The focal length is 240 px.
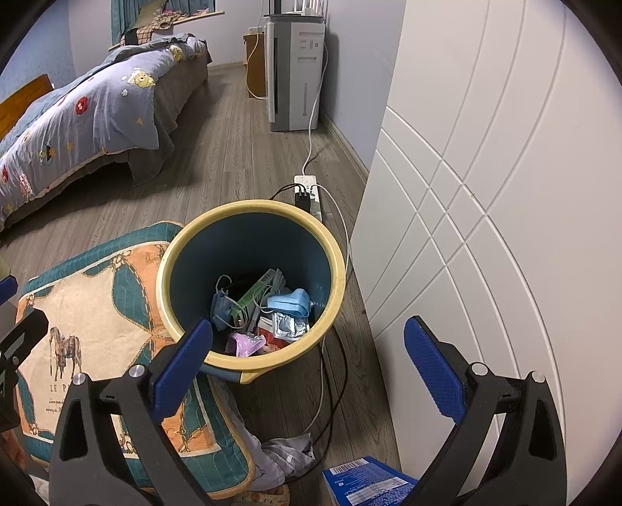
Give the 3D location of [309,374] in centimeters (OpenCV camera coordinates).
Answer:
(0.3, 25.4, 46.6)

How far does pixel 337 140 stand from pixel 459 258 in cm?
89.2

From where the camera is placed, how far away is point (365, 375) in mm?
468

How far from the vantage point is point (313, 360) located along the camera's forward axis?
0.484m

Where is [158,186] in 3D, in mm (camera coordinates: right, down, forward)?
(-602, -276, 804)

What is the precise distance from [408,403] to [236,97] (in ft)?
6.276

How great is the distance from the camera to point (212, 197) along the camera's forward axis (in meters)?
0.767

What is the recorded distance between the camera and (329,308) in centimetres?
27.7

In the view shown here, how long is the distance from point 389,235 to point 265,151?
0.762 m

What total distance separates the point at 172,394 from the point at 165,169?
1.083 metres

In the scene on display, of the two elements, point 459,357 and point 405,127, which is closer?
point 459,357

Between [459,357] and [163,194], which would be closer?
[459,357]

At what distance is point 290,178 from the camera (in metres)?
0.838

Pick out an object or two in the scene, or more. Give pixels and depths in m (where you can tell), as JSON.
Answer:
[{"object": "bed", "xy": [78, 113]}, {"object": "blue box", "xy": [369, 485]}, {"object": "white panelled door", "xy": [485, 195], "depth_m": 0.177}, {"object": "power strip", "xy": [311, 189]}, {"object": "cushion", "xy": [97, 323]}, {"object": "round trash bin", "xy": [330, 249], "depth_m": 0.329}]

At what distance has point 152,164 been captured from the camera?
0.804 meters

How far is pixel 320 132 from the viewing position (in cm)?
107.4

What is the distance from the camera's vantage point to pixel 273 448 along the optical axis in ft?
0.991

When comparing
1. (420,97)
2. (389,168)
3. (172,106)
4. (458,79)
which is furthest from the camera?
(172,106)
